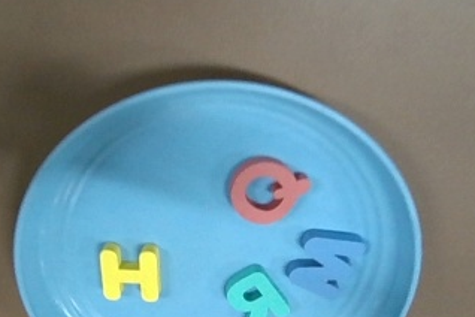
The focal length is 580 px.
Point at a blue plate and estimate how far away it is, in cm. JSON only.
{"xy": [139, 178], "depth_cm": 28.1}
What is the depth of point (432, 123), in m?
0.274
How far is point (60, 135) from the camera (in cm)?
27.6
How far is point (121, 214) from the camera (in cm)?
29.0
